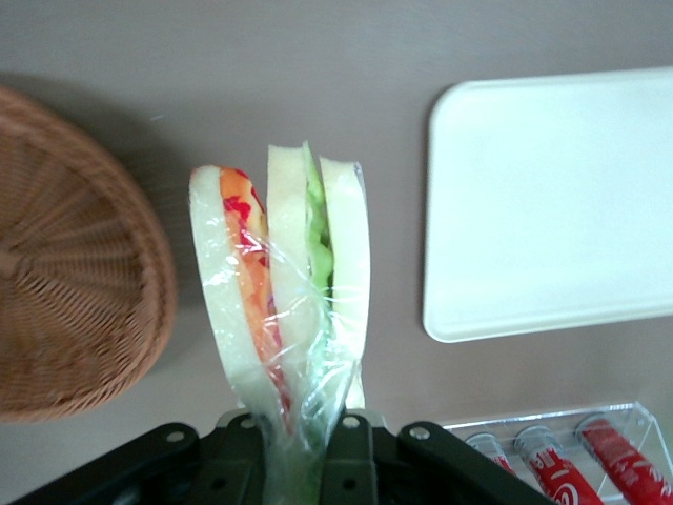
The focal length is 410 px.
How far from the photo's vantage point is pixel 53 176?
321mm

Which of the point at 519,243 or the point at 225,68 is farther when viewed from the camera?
the point at 519,243

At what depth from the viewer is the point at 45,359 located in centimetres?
38.7

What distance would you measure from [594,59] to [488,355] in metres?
0.32

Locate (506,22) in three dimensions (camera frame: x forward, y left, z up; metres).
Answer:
(0.329, -0.136, 0.191)

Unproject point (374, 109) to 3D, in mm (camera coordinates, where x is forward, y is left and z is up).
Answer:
(345, -30, 126)

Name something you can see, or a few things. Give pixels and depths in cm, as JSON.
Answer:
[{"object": "wrapped sandwich", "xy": [282, 285], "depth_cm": 11.2}]

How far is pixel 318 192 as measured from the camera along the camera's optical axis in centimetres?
12.0

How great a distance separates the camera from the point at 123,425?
1.503 feet

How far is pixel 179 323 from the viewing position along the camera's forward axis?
0.41 meters

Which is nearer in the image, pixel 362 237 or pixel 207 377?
pixel 362 237

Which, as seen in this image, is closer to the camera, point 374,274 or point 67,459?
point 374,274

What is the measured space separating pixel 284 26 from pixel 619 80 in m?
0.29

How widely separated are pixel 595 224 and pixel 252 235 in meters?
0.42

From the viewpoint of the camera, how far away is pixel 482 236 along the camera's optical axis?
0.41 metres

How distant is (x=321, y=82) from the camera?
0.33 meters

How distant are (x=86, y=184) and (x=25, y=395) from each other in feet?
0.69

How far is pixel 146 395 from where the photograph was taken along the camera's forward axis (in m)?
0.44
